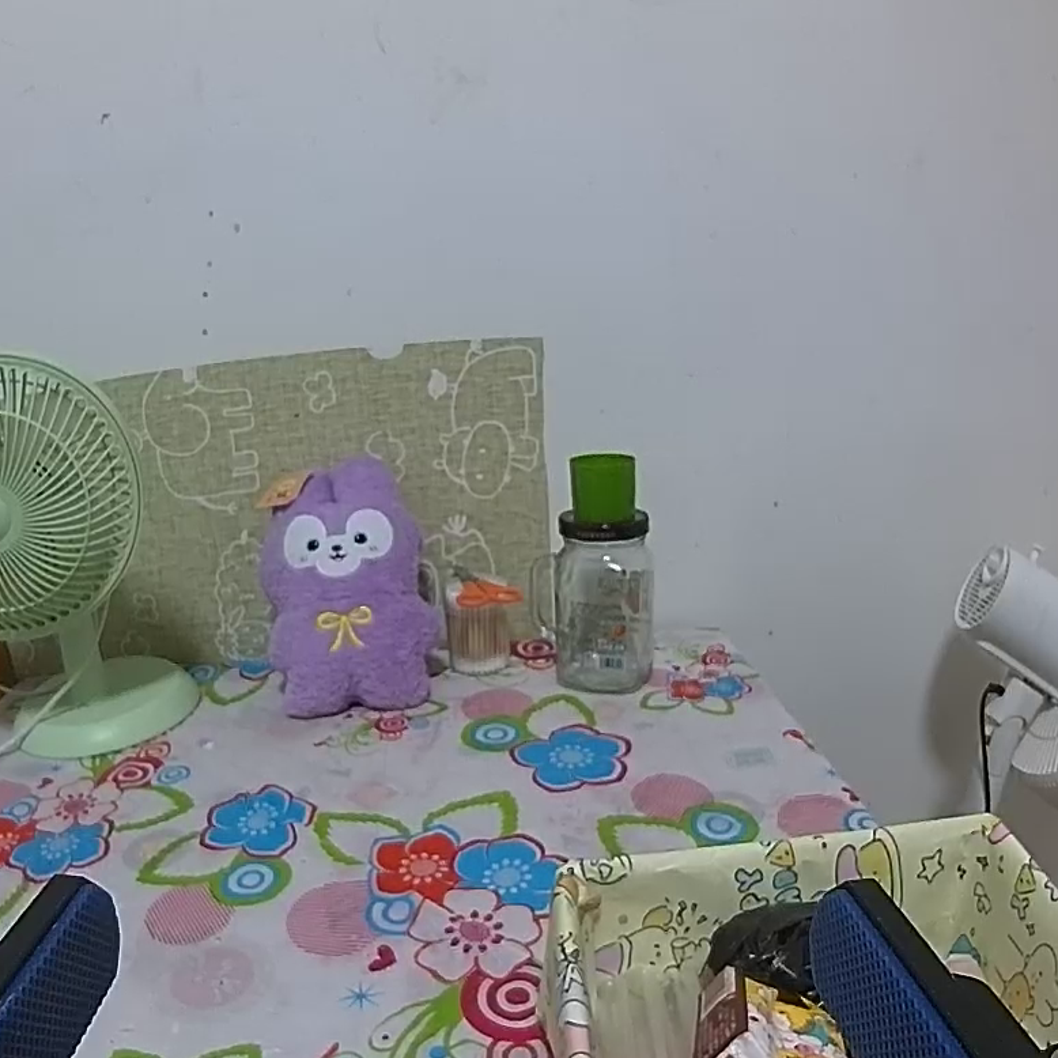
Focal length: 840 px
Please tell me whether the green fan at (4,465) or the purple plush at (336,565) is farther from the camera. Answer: I think the purple plush.
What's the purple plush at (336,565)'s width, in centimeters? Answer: Around 12 cm across.
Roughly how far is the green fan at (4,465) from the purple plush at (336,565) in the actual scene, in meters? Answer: 0.28 m
